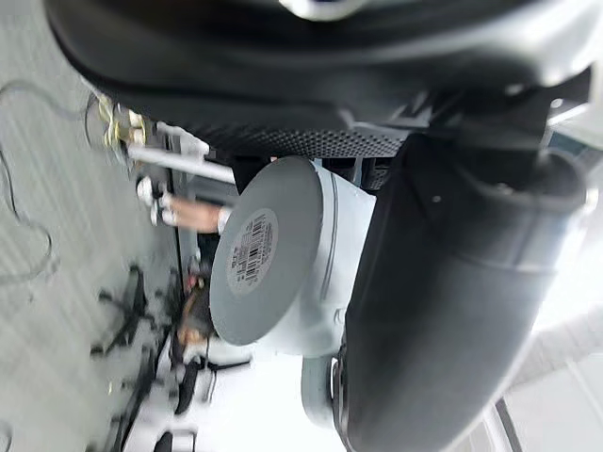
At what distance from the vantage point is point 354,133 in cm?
7.7

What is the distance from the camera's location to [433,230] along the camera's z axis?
0.05 metres

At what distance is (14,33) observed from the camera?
0.81 m

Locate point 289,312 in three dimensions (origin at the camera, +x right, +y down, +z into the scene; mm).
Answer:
(-7, 19, 74)

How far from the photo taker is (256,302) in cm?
8.7

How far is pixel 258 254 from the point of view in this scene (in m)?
0.10

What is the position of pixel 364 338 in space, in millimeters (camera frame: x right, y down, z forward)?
(10, 21, 59)

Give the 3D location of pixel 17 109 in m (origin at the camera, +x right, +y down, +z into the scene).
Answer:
(-0.981, -0.427, 0.902)

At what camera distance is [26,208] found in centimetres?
104.4

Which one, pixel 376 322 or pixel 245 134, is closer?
pixel 376 322

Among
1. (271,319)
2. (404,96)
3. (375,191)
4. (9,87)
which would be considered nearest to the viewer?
(404,96)

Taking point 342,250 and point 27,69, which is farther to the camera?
point 27,69

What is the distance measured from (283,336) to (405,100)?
63 millimetres

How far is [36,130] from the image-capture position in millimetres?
1003

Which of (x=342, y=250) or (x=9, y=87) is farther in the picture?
(x=9, y=87)

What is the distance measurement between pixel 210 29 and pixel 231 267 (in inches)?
3.16

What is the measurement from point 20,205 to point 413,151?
4.792ft

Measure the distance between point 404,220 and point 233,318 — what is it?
2.66 inches

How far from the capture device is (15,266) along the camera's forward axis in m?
1.05

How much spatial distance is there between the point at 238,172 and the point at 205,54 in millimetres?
83

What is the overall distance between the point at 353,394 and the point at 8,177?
4.544 ft

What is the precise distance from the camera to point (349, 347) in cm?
6.2

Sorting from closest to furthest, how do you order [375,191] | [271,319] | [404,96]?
[404,96]
[271,319]
[375,191]
